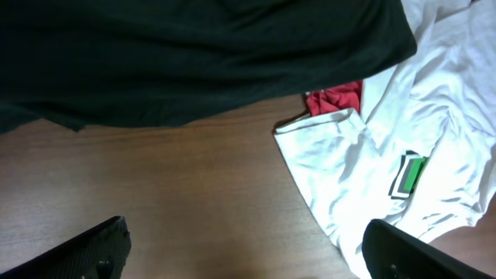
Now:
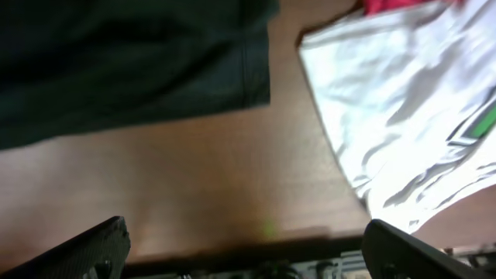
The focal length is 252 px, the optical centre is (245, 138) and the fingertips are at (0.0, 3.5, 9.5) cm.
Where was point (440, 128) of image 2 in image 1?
[377, 184]
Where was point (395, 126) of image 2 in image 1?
[344, 183]
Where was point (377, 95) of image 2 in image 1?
[327, 163]
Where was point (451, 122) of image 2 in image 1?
[384, 180]
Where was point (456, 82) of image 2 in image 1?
[372, 152]
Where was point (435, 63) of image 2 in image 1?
[356, 141]
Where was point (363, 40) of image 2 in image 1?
[312, 129]
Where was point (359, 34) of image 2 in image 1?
[309, 126]
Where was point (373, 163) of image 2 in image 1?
[337, 214]
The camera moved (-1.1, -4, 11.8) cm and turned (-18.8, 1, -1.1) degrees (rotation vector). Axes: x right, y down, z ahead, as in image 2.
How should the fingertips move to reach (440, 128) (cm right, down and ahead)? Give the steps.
In image 1: (377, 184)
Lens distortion: small
Without the rotation = (377, 184) rotated by (18.8, -1, 1.1) degrees = (370, 103)
Shift in x = 370 - 440 = -70 px
Pixels from centre = 370 - 245 = 125 px
Depth = (focal length * move right - pixels from centre * move ahead) / shift = (252 * (-1.1) - 125 * 11.8) / (-70) = (-277.2 - 1475) / (-70) = -1752.2 / (-70) = 25.0 cm
Right of the camera ≈ 19.5 cm
Down from the camera ≈ -1.0 cm
Offset = (right, down, depth) - fingertips = (19.5, -1.0, 25.0) - (0.0, 3.5, 9.5) = (19.5, -4.5, 15.5) cm
Between the fingers? no
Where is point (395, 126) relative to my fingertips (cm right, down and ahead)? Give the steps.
In image 1: (344, 183)
Lens distortion: small
Without the rotation = (344, 183) rotated by (18.8, -1, 1.1) degrees = (338, 101)
Shift in x = 338 - 395 = -57 px
Pixels from centre = 338 - 245 = 93 px
Depth = (focal length * move right - pixels from centre * move ahead) / shift = (252 * (-1.1) - 93 * 11.8) / (-57) = (-277.2 - 1097.4) / (-57) = -1374.6 / (-57) = 24.1 cm
Right of the camera = (x - centre x) * depth / focal length = (395 - 245) * 24.1 / 252 = 14.3 cm
Down from the camera = (y - centre y) * depth / focal length = (126 - 138) * 24.1 / 252 = -1.1 cm
Offset = (right, down, depth) - fingertips = (14.3, -1.1, 24.1) - (0.0, 3.5, 9.5) = (14.3, -4.6, 14.6) cm
Between the fingers? no
